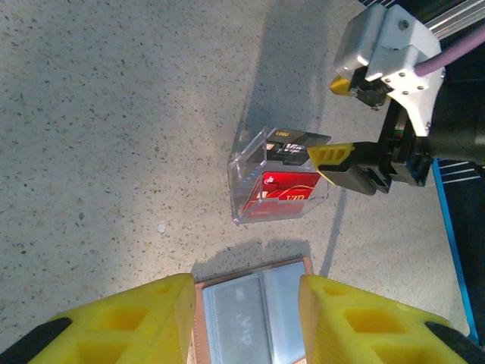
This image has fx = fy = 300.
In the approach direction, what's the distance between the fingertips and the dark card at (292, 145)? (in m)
0.223 m
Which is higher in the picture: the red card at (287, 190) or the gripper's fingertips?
The red card at (287, 190)
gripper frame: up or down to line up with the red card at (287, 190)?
Down
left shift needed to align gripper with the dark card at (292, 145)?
No
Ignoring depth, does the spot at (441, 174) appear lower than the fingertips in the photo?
No
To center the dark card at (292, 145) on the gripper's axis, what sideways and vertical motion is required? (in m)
Right 0.046 m and down 0.033 m
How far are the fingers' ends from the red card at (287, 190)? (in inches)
8.9 in
